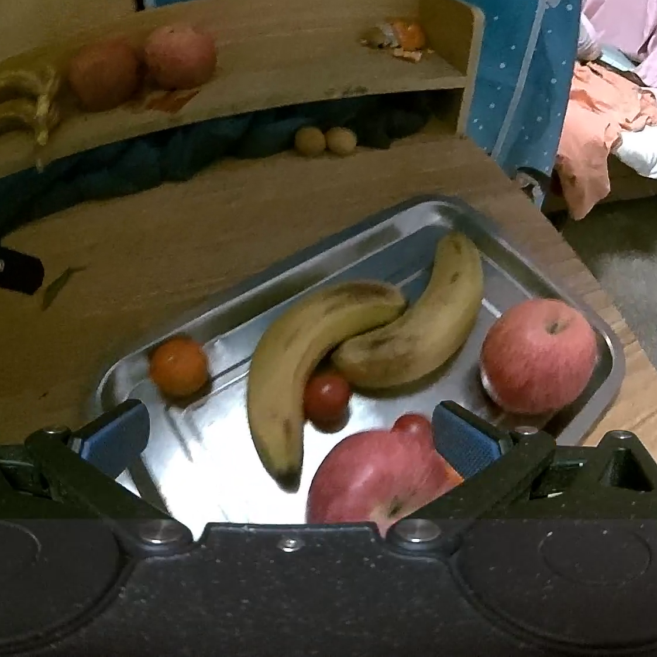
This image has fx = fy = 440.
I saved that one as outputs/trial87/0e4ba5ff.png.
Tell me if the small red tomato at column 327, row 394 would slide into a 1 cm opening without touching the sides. No
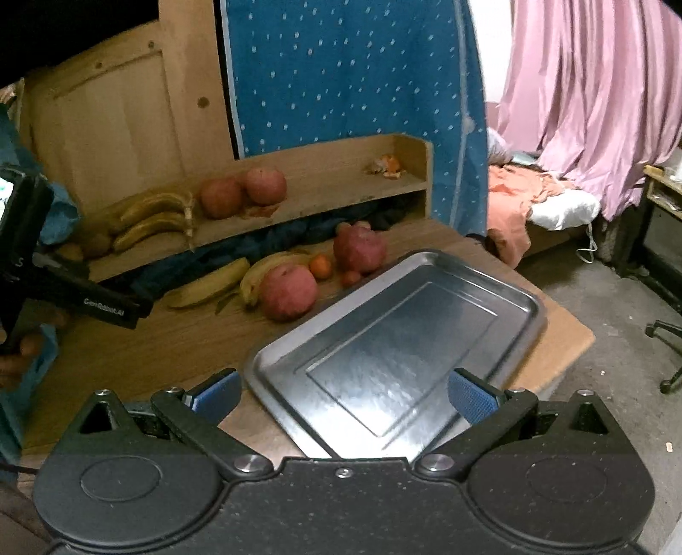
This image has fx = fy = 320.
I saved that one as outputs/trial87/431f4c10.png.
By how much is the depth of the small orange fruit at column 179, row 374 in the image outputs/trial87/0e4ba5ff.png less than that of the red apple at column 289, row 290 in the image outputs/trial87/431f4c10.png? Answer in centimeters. 10.7 cm
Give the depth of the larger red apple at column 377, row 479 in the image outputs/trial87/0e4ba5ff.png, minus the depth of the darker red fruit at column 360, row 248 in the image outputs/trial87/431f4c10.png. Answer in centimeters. -22.8 cm
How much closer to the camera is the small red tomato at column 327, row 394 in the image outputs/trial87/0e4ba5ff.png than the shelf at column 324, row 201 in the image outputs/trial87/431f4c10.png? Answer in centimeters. 24.7 cm
